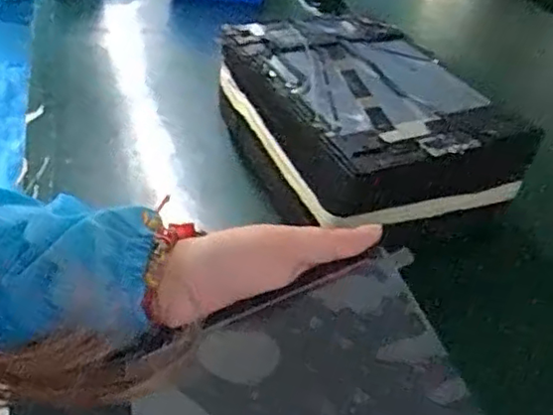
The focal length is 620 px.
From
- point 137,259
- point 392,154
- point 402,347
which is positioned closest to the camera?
point 402,347

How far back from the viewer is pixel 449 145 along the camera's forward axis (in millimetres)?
416

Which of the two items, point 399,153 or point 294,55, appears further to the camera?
point 294,55

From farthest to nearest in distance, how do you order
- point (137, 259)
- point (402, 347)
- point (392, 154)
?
point (392, 154), point (137, 259), point (402, 347)

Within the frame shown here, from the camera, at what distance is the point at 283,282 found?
0.33 m

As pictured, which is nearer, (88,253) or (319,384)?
(319,384)

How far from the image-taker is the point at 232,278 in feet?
1.10

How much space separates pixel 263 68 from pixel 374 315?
0.27 meters

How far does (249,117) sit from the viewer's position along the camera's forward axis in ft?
1.77

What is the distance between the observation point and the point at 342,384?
0.28 meters

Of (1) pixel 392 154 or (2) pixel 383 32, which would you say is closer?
(1) pixel 392 154

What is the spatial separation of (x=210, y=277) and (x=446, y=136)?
7.64 inches

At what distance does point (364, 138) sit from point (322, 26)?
18.9 centimetres

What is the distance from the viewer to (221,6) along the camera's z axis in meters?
0.85

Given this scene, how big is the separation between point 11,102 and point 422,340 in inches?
37.76

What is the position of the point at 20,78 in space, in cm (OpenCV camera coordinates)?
(-42.9, -21.5, 104.4)

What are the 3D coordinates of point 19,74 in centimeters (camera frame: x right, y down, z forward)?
(-43.0, -22.1, 104.1)

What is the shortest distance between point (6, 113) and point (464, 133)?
876 mm

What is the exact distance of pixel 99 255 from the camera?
13.33 inches

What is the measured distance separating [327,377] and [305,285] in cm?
5.7

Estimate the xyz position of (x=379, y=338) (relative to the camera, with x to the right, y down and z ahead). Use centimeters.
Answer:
(4.9, 6.2, 29.3)

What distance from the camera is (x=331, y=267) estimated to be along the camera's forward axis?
33.0 cm

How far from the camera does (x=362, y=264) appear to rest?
325 millimetres
